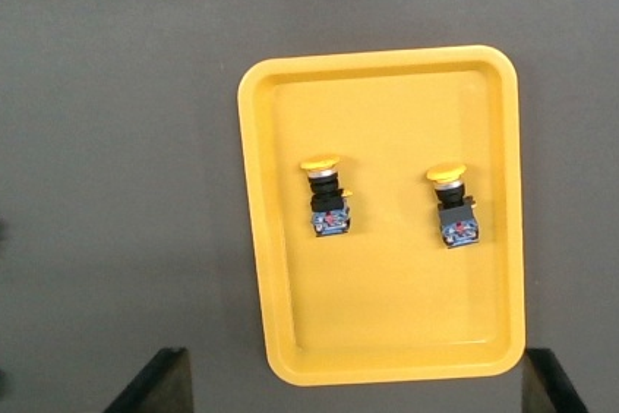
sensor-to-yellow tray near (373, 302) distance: 60.0 centimetres
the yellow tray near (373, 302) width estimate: 26.5 centimetres
